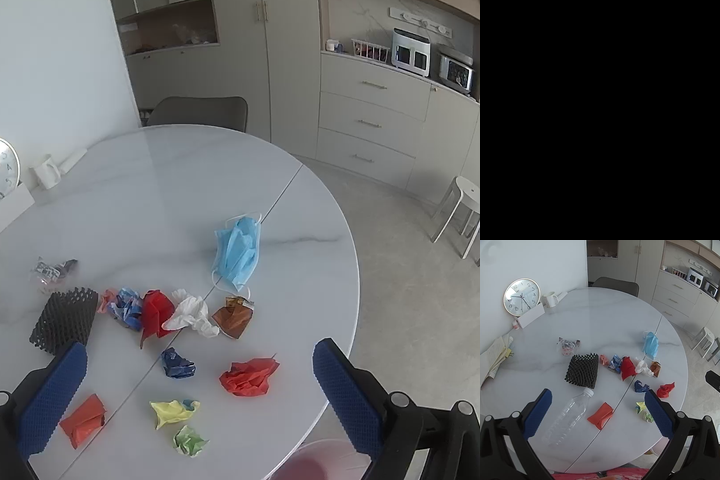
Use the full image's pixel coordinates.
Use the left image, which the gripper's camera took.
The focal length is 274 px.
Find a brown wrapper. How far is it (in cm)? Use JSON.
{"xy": [233, 320], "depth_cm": 39.0}
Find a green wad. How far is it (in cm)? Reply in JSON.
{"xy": [189, 440], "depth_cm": 27.9}
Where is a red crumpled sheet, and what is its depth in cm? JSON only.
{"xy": [249, 375], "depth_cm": 29.6}
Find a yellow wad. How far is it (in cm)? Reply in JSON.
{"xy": [172, 412], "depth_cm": 30.4}
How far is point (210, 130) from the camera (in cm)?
85.3
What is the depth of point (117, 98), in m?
0.964
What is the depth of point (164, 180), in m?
0.677
